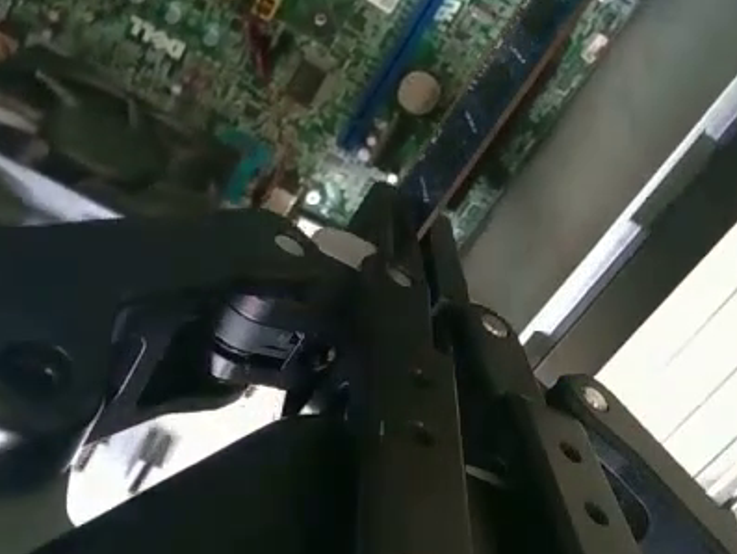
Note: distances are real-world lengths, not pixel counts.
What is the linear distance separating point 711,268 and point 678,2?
166 mm

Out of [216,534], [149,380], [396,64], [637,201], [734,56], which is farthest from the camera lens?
[396,64]

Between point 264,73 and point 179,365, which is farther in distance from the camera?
point 264,73

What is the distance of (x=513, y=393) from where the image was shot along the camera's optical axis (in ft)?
0.325

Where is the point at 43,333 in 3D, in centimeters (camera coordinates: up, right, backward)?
(-0.6, -3.3, -7.6)

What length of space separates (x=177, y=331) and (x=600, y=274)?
0.514 ft

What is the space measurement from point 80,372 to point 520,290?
257 millimetres

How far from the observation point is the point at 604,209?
0.927 feet

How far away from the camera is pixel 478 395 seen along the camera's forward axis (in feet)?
0.347

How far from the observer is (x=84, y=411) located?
0.071 m

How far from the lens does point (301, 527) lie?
0.074 m

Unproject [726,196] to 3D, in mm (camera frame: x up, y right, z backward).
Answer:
(23, 101, -205)

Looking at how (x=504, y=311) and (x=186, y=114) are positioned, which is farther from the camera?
(x=186, y=114)

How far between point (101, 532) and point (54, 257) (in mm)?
36

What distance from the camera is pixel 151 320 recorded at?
9.1 cm

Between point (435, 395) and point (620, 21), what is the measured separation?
0.960 ft

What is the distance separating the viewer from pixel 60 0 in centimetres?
32.8

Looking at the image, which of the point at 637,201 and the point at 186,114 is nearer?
the point at 637,201

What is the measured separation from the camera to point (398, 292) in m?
0.114

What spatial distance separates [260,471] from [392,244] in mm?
61

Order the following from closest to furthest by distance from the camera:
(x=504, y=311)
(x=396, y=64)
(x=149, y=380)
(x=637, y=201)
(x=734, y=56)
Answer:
(x=149, y=380)
(x=637, y=201)
(x=734, y=56)
(x=504, y=311)
(x=396, y=64)

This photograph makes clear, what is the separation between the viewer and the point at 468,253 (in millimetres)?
386

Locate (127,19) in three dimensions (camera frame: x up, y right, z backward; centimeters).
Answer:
(11.8, -11.0, -33.2)
